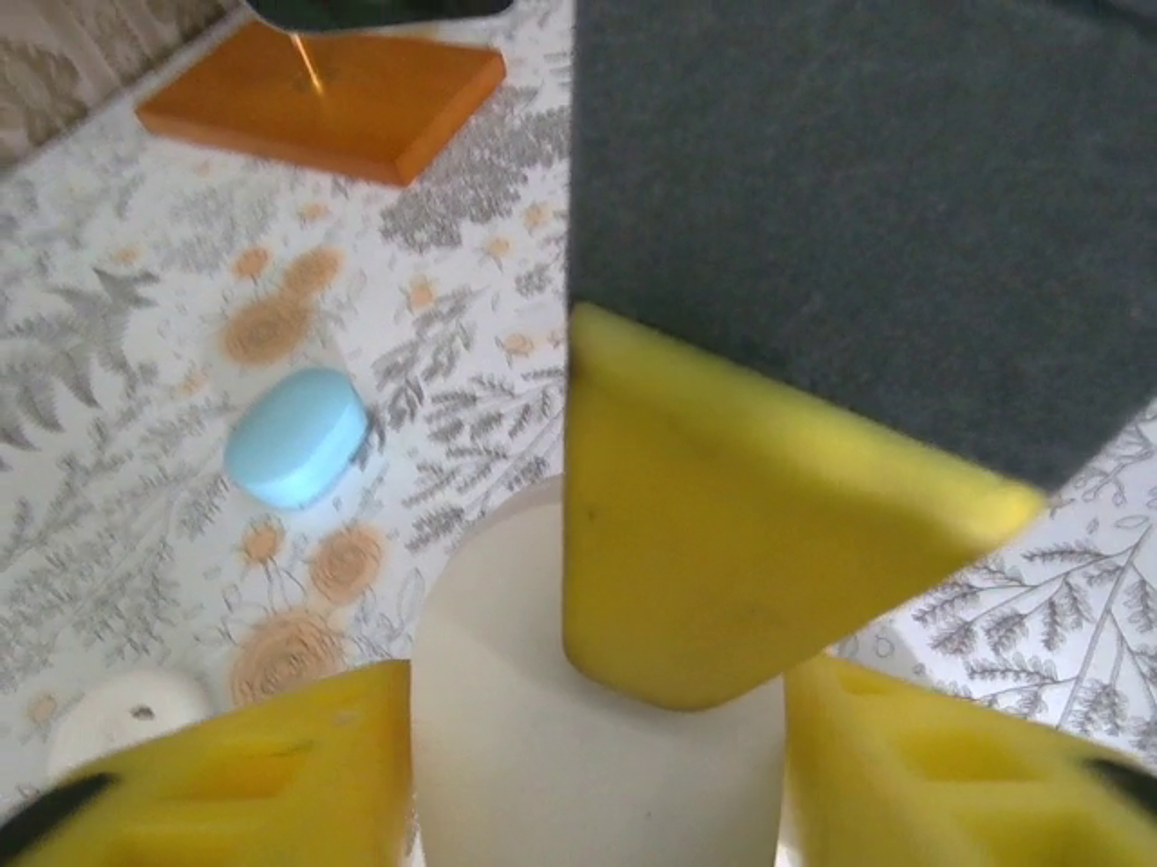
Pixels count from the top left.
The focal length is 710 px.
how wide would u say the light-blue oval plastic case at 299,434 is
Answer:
Close to 57 millimeters.
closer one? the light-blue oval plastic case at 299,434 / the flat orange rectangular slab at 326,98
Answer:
The light-blue oval plastic case.
